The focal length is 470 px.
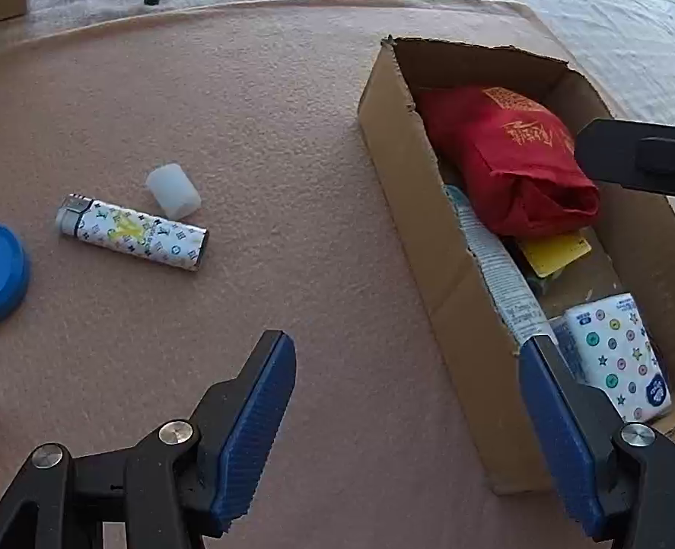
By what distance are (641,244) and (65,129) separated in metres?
0.385

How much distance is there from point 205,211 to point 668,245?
290mm

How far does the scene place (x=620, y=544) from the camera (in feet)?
0.164

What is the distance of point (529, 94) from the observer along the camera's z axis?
31.8cm

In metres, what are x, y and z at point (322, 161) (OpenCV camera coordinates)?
(-0.010, -0.068, 0.280)

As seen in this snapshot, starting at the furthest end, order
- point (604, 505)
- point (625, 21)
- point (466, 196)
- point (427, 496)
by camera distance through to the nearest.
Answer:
point (625, 21)
point (466, 196)
point (427, 496)
point (604, 505)

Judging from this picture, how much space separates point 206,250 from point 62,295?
3.15 inches

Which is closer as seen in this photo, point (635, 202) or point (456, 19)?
point (635, 202)

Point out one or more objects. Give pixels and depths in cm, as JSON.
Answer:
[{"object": "tissue pack", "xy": [619, 368], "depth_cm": 21.4}, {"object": "white cap", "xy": [172, 190], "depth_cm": 23.3}, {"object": "lighter", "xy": [130, 231], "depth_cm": 21.7}, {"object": "pink mat", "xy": [252, 94], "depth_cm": 29.3}]

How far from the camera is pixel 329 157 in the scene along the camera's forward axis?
28.3 cm

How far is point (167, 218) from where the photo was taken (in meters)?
0.237

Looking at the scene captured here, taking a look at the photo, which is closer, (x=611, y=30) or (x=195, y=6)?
(x=195, y=6)

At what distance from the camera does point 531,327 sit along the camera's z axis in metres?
0.211

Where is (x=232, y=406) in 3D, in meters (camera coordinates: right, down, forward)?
(-0.022, 0.027, 0.093)

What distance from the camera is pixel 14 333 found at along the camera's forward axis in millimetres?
188

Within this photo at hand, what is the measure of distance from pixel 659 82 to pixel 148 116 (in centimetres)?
64.7

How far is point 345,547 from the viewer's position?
0.184 metres

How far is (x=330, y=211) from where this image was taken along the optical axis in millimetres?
265
